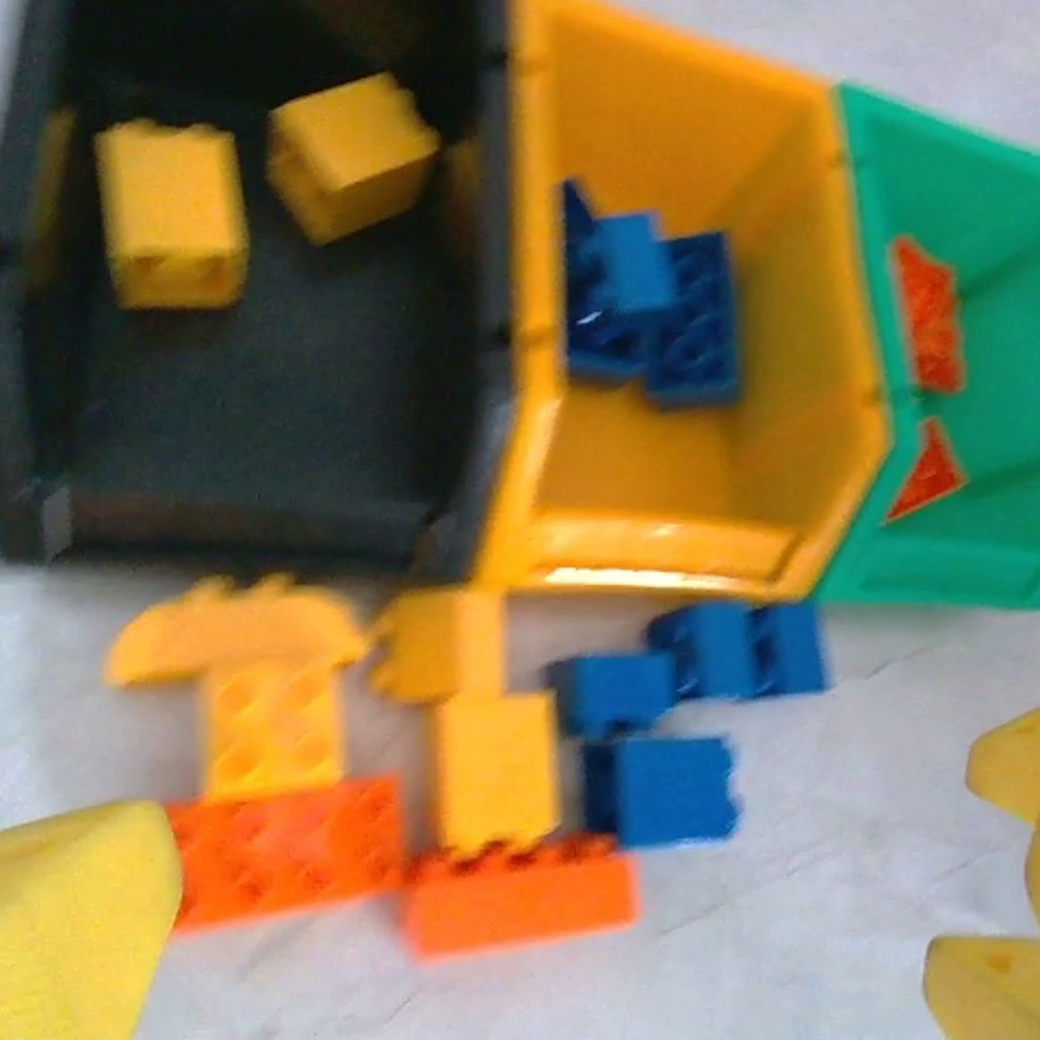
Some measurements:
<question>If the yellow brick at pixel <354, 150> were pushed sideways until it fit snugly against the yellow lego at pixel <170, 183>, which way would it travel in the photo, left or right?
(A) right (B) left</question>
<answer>B</answer>
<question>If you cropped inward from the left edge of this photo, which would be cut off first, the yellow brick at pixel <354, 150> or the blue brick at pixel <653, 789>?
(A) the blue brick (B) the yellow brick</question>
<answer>B</answer>
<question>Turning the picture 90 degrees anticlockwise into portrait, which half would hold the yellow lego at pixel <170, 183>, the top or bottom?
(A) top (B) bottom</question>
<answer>B</answer>
